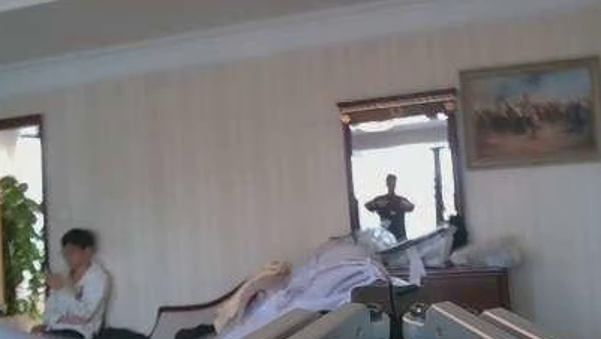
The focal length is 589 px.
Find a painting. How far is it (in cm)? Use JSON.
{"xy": [532, 109], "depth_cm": 348.3}
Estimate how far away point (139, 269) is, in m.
4.17
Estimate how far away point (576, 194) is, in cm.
341.3
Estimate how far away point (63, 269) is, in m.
4.09
